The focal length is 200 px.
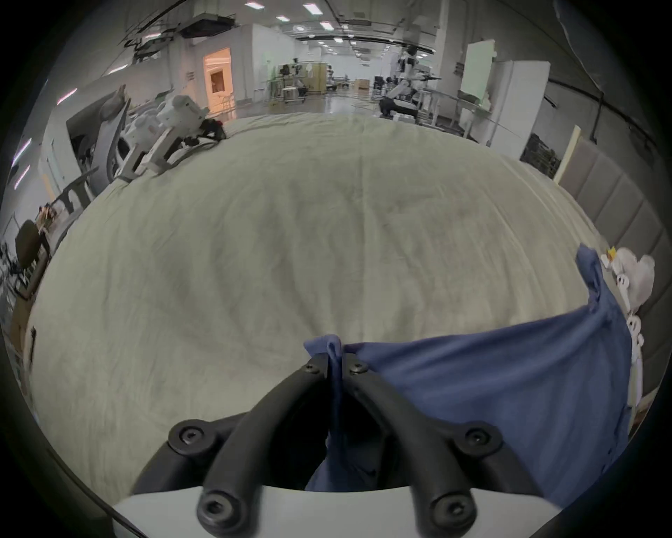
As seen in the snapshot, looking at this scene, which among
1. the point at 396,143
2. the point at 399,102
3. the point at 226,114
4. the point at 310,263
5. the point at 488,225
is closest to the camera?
the point at 310,263

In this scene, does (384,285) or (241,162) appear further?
(241,162)

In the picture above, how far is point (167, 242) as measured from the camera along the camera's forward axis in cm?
16.3

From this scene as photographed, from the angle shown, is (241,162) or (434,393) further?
(241,162)

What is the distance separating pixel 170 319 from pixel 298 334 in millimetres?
104

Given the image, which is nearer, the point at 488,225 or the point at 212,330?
the point at 212,330

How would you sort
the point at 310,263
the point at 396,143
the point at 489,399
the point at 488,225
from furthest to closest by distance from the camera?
the point at 396,143 > the point at 488,225 > the point at 310,263 > the point at 489,399

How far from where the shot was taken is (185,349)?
10.3 cm

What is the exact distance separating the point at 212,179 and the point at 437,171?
0.36m

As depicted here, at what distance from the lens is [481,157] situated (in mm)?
398

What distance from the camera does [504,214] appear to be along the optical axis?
0.726 feet

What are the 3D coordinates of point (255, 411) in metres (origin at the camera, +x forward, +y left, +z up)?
(0.055, 0.029, -0.051)

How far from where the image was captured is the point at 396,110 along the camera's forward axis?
2.56 meters

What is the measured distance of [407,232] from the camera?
6.95 inches

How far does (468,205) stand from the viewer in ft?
0.72

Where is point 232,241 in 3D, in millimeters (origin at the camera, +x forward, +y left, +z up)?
(163, 94, 25)

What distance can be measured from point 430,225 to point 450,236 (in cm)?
2.3

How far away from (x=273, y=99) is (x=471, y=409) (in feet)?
20.09

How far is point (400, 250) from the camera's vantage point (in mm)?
161

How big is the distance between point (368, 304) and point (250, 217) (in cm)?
14.1

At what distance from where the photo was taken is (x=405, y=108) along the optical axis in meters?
2.49

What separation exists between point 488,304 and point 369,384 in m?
0.13

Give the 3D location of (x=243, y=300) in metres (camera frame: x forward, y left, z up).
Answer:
(0.128, 0.065, -0.022)
